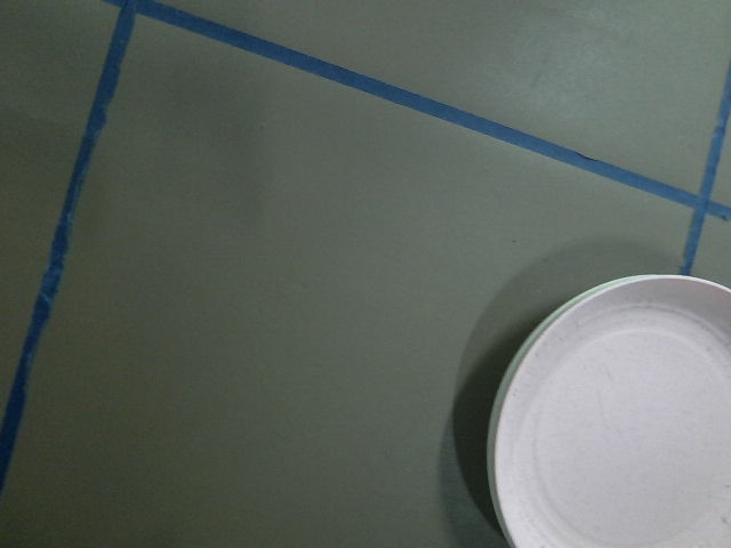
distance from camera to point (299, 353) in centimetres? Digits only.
33.8
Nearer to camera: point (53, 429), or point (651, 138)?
point (53, 429)
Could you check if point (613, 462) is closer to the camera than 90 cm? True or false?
true
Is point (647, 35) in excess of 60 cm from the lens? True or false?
false
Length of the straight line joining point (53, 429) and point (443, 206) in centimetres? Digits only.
27.7
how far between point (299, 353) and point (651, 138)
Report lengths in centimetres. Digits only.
28.8
